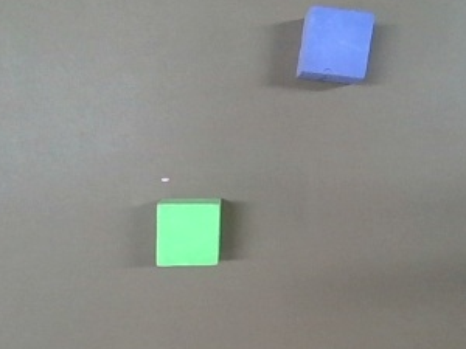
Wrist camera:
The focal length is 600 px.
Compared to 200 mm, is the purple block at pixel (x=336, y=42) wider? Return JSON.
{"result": false}
